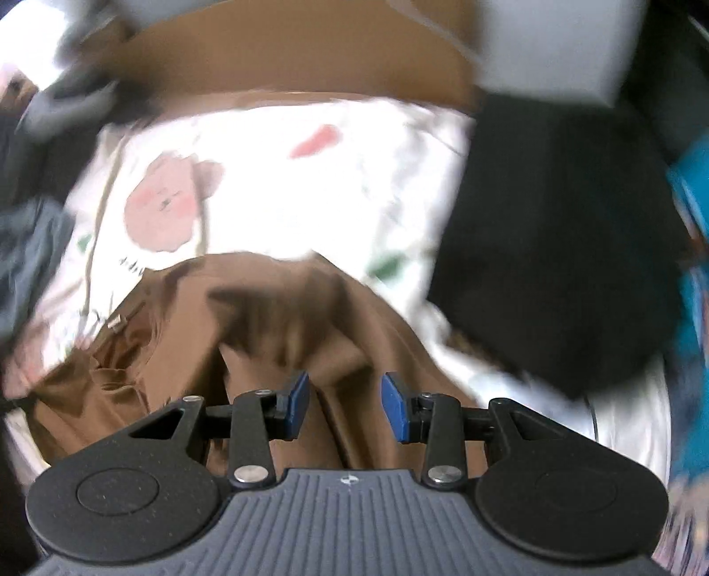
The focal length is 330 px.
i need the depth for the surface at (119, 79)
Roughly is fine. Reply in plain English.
Maybe 56 centimeters.
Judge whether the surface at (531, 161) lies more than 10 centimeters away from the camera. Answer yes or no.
Yes.
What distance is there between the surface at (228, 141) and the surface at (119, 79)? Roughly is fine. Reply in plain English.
57 centimeters
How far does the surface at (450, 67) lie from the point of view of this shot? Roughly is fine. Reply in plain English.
Close to 36 centimeters.
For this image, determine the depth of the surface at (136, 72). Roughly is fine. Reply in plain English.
Somewhere near 55 centimeters.
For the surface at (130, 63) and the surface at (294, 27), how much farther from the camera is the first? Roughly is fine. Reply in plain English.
The surface at (130, 63) is farther by 13 centimeters.
